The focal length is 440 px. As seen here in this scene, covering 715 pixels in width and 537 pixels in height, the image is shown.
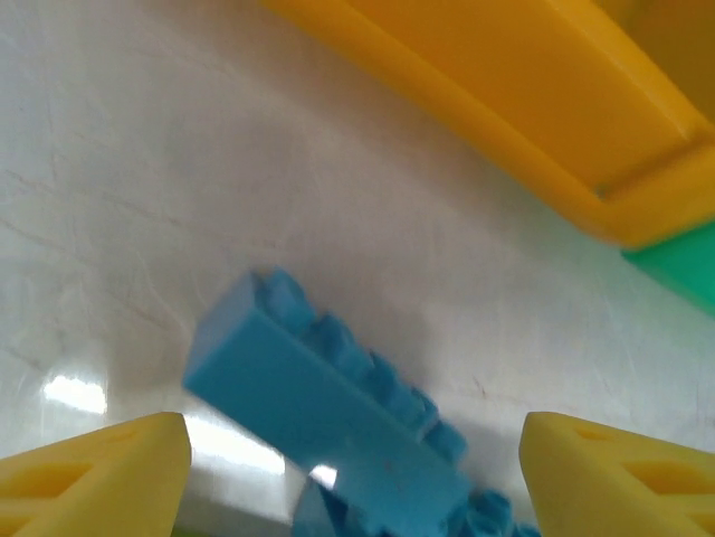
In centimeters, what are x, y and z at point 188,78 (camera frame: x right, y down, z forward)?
(-3.5, -4.1, 9.3)

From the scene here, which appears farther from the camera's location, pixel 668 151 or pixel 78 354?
pixel 78 354

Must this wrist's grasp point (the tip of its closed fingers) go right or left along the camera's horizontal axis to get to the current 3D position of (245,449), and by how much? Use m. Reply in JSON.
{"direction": "left", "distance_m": 0.028}

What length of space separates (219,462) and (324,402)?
0.050m

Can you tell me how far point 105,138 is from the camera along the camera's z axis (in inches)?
3.61

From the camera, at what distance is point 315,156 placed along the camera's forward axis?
103 millimetres

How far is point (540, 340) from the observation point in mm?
130

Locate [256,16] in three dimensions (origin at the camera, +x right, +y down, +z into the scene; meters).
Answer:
(-0.020, -0.055, 0.094)

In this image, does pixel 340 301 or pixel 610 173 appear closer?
pixel 610 173

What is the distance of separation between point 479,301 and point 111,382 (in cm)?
9.6

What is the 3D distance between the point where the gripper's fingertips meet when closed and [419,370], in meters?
0.035

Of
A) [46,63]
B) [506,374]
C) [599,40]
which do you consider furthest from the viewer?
[506,374]

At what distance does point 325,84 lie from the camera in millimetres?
100

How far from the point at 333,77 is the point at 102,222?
0.061 metres

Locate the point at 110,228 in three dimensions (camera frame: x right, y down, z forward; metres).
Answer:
(-0.053, -0.009, 0.096)

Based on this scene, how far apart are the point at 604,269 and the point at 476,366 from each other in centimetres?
4.9

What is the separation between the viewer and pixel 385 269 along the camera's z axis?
0.371 feet

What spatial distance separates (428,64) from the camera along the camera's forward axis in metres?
0.071

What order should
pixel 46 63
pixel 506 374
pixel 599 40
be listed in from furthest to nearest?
pixel 506 374 > pixel 46 63 > pixel 599 40

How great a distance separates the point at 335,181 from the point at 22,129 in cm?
6.6

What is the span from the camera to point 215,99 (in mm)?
95

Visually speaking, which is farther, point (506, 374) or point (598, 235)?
point (506, 374)

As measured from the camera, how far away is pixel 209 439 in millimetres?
111

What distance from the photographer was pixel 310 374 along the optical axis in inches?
3.15

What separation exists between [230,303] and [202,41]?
5.6 centimetres

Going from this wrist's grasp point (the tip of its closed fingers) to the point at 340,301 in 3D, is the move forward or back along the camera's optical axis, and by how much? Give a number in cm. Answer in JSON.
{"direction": "forward", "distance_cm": 1.9}

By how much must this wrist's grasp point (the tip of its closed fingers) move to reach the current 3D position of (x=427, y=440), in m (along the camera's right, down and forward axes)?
(0.016, 0.001, 0.001)
